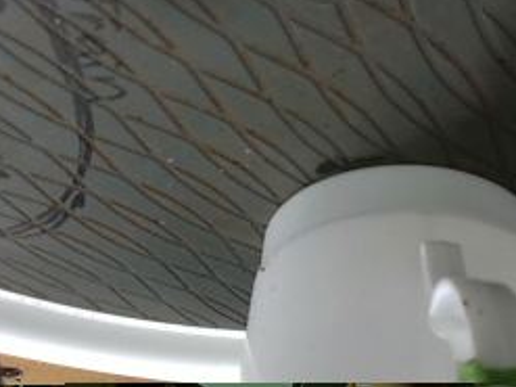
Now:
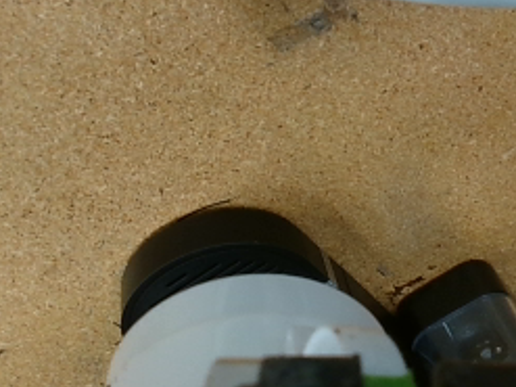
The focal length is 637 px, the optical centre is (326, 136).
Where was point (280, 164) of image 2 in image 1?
hidden
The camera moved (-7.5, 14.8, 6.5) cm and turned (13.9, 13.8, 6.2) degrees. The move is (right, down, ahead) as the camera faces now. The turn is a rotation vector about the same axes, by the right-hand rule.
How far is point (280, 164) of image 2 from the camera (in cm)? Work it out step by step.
In image 1: hidden, so can't triangulate
Depth by eye ≈ 35.8 cm
